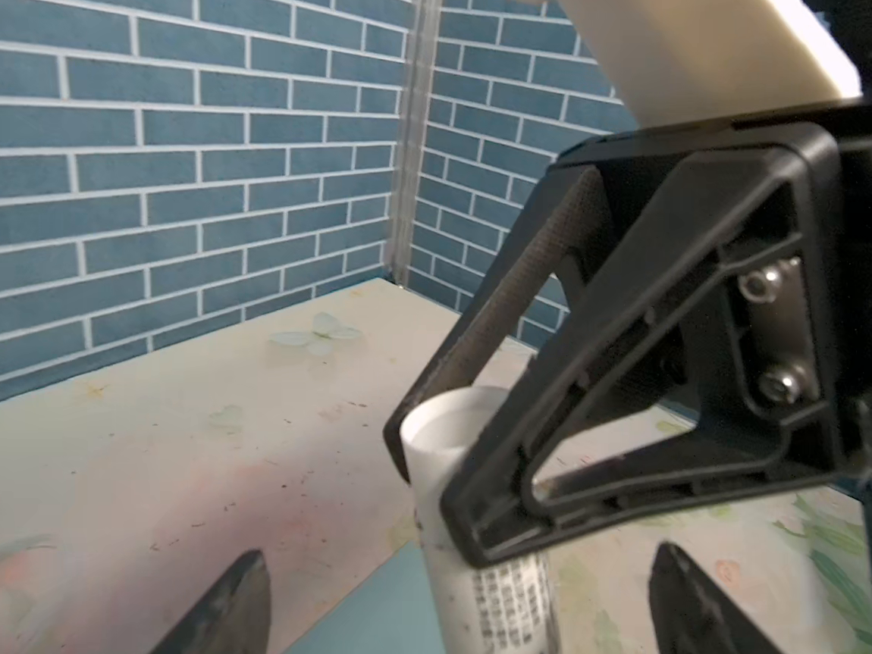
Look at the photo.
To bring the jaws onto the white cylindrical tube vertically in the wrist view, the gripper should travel 0.008 metres down.
